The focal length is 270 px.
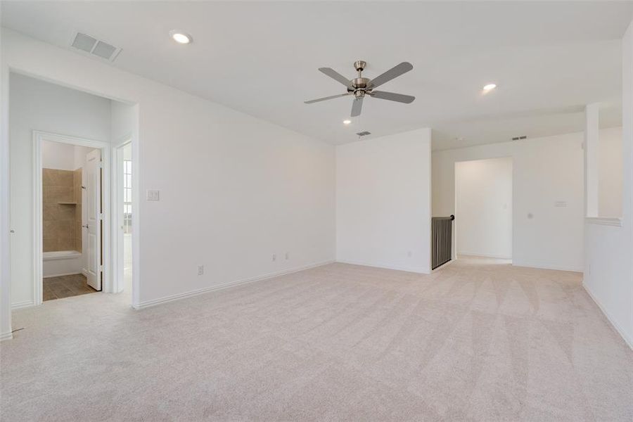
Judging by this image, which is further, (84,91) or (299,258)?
(299,258)

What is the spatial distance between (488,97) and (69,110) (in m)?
5.53

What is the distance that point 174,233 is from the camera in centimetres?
340

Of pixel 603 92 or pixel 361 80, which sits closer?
pixel 361 80

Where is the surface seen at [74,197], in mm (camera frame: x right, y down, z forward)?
(-4763, -270, 5297)

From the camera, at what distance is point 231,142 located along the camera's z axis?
4070 millimetres

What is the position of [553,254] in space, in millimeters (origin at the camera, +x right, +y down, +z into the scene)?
(4783, 888, 5445)

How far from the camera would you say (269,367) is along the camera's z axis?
193 centimetres

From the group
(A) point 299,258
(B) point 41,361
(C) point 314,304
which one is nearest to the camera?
(B) point 41,361

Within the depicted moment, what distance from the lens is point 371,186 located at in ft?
19.0

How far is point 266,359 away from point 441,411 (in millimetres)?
1192

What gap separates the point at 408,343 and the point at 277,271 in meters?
2.90

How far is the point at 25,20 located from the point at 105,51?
0.53 meters

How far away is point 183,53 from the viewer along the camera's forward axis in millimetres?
2623

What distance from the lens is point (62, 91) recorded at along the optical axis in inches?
138

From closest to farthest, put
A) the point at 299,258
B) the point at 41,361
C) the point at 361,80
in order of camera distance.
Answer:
1. the point at 41,361
2. the point at 361,80
3. the point at 299,258

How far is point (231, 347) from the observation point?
2213 mm

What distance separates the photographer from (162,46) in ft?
8.22

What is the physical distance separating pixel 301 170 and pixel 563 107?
4226 mm

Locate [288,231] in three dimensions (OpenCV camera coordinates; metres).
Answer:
(-0.52, 0.38, 5.05)

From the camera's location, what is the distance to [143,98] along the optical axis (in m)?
3.13

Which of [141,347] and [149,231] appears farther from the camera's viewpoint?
[149,231]

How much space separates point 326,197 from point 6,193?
475 centimetres
